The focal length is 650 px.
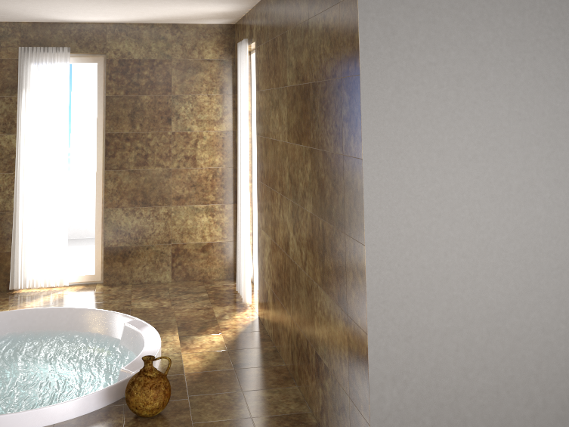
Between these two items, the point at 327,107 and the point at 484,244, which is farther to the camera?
the point at 327,107

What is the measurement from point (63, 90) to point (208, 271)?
2240 millimetres

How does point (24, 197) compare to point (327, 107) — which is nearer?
point (327, 107)

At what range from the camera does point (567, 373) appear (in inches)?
124

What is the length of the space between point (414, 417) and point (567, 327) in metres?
0.78

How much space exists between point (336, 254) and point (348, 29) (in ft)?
3.56

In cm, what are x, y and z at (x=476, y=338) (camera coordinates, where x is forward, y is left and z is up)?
(304, -81, -50)

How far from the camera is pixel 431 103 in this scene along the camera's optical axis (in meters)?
2.85

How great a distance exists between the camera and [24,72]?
5.99m

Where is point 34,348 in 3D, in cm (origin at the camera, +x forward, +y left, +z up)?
(467, 167, -87)

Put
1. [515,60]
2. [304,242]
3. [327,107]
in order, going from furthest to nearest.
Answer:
1. [304,242]
2. [327,107]
3. [515,60]

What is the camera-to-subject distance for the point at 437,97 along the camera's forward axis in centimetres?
286

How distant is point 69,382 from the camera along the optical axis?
414 centimetres

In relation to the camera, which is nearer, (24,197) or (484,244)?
(484,244)

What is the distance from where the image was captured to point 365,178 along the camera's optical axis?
2.84 meters

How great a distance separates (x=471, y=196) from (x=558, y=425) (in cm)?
104

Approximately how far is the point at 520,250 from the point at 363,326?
2.51 feet

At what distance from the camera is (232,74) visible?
6.42 metres

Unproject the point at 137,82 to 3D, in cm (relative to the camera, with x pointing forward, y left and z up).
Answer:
(624, 144, 124)

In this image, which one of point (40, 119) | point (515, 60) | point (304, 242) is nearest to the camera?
point (515, 60)

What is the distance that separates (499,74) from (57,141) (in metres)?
4.48

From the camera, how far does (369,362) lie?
2.95 metres

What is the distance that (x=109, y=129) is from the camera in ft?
20.5
